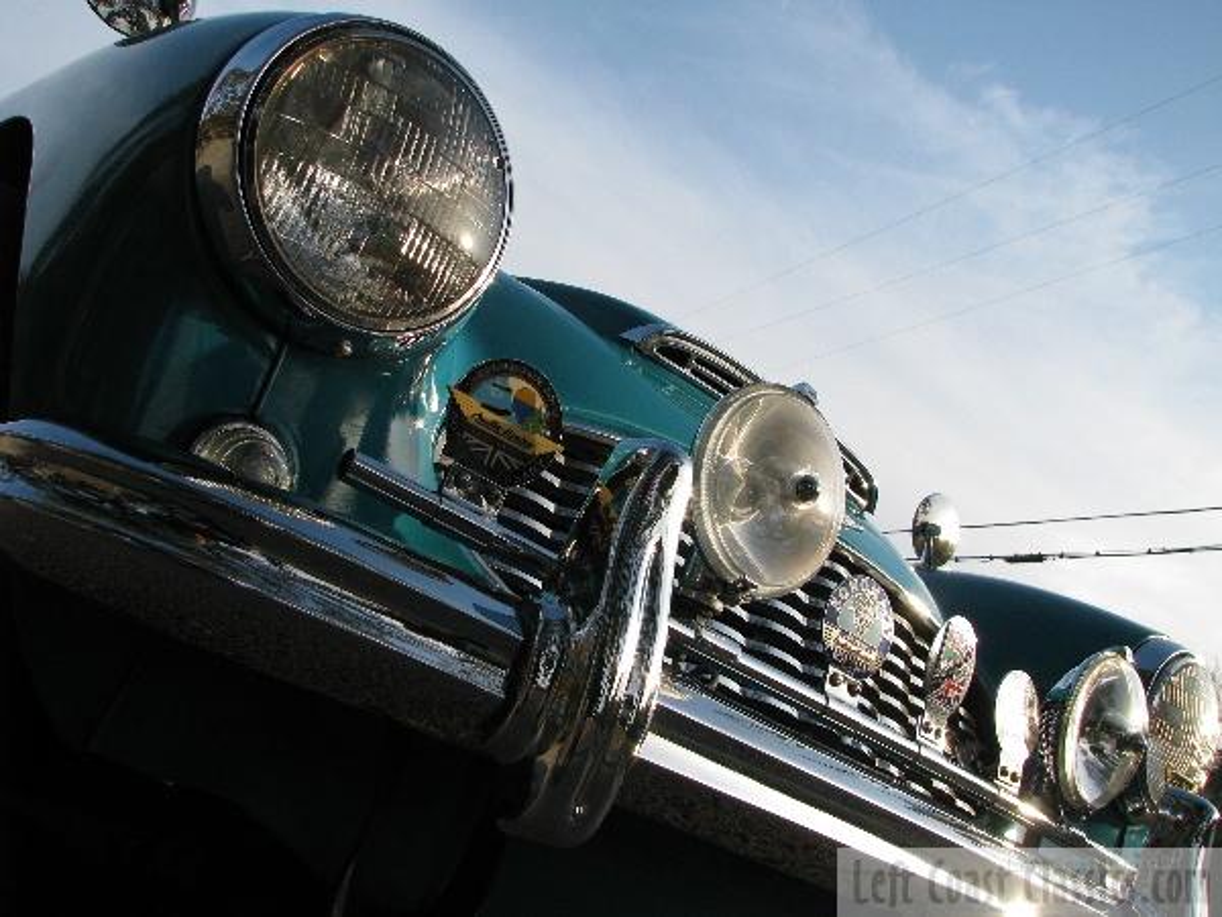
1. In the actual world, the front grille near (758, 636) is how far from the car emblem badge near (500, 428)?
~36.7 cm
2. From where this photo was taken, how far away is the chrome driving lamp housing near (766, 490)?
~133.7 cm
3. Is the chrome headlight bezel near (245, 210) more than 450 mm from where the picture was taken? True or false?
True
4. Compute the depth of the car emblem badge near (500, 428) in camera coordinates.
~128.8 cm
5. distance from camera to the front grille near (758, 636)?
~154.3 cm
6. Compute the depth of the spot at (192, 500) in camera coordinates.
~101.3 cm
